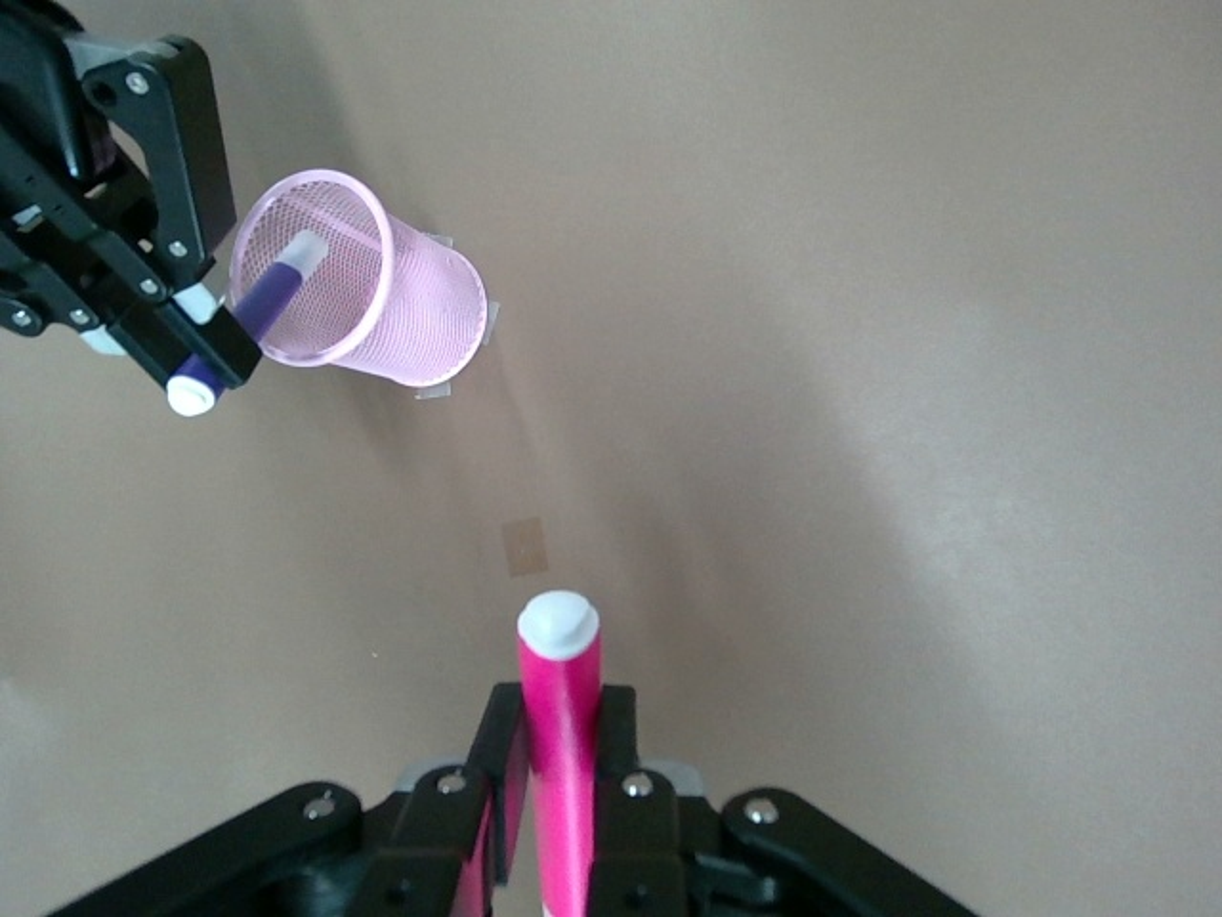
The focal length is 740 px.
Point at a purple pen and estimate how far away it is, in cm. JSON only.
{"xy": [193, 392], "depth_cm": 28.0}
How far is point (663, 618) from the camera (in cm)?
37.8
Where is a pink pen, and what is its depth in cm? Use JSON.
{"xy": [558, 625], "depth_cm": 13.6}
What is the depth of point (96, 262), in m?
0.26
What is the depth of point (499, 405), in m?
0.41
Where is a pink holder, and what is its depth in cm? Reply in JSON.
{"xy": [392, 306], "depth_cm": 33.6}
